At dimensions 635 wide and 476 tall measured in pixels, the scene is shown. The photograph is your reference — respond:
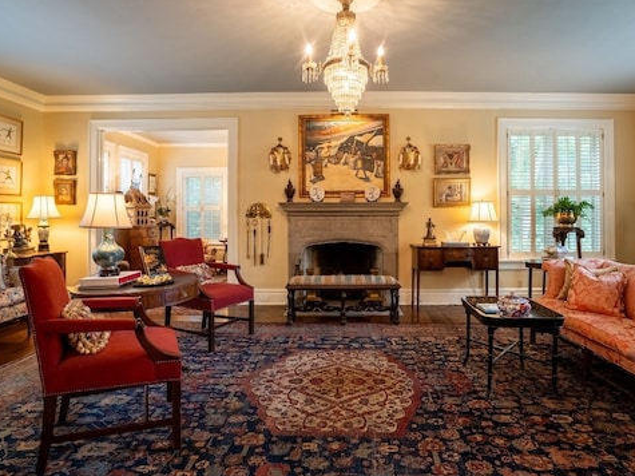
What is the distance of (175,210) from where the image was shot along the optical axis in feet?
29.5

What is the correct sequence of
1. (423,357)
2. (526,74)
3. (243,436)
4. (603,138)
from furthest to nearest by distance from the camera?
(603,138), (526,74), (423,357), (243,436)

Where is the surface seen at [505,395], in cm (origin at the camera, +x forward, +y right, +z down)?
(262, 125, 104)

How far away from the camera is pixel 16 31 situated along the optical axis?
12.2 feet

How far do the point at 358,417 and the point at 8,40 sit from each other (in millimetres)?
4631

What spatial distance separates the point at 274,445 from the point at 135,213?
6.30 m

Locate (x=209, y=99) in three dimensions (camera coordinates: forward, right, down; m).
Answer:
(5.63, -1.51, -1.93)

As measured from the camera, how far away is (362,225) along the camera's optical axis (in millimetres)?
5524

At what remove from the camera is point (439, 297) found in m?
5.57

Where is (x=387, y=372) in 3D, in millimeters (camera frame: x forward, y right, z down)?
(3018, 528, 1016)

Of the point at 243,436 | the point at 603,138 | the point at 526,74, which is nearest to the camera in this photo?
the point at 243,436

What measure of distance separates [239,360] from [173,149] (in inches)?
271

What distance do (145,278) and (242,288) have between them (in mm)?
1293

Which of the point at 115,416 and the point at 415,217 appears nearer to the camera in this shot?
the point at 115,416

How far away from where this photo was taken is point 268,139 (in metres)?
5.65

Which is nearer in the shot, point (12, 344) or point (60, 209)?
point (12, 344)

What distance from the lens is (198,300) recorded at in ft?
12.0

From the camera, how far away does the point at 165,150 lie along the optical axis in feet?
29.4

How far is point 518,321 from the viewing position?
263 cm

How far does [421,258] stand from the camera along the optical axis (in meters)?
5.13

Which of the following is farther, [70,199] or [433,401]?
[70,199]

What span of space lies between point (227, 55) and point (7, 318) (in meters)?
3.31

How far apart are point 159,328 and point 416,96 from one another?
4.54 m
